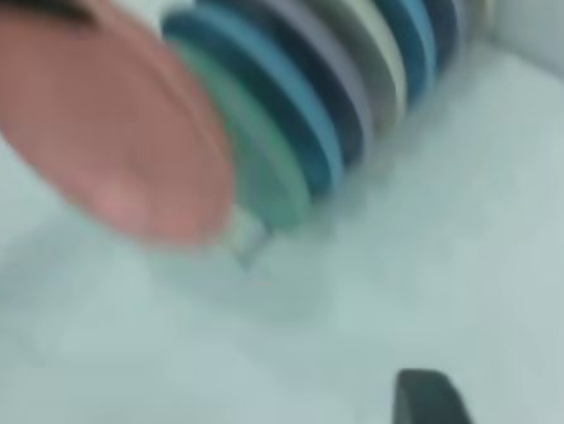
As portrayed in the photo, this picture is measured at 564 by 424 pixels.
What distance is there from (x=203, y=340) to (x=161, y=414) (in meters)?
0.07

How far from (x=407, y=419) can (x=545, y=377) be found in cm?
49.3

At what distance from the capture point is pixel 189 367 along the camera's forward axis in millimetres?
640

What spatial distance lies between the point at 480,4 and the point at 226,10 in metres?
0.22

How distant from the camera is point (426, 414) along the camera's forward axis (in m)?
0.11

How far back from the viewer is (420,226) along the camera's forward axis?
650mm

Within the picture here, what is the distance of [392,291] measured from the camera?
62.7 cm

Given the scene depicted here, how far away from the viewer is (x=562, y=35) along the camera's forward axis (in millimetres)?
661

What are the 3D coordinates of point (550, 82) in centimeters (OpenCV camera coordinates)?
(22.6, -11.0, 68.5)

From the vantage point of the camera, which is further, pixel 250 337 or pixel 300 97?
pixel 250 337

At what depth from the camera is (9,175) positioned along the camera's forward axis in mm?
805

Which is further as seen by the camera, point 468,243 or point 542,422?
point 468,243

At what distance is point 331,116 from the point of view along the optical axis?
22.75 inches

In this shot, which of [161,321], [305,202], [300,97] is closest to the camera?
[300,97]

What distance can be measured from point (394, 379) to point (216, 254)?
7.64 inches

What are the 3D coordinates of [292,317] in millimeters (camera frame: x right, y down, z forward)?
(9, 87, 638)

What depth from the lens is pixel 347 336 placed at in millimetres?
618

